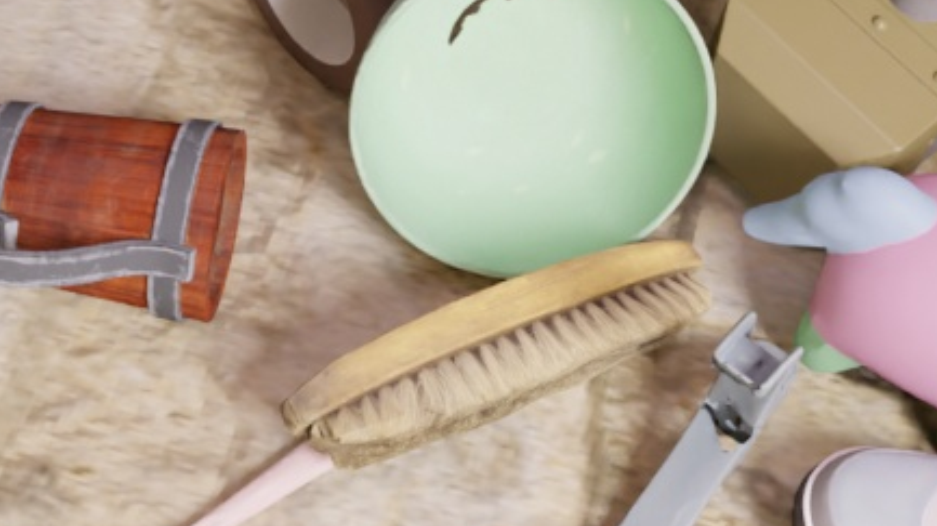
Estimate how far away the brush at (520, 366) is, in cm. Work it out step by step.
Edges: (294, 437), (703, 262)
Real size across the line of sight ≈ 17.9 cm
Size in the image = sqrt((703 - 294)^2 + (437 - 262)^2) = 445 px
Focal length ≈ 1990 px
Distance = focal length * real size / size in the image = 1990 * 17.9 / 445 = 80.0 cm
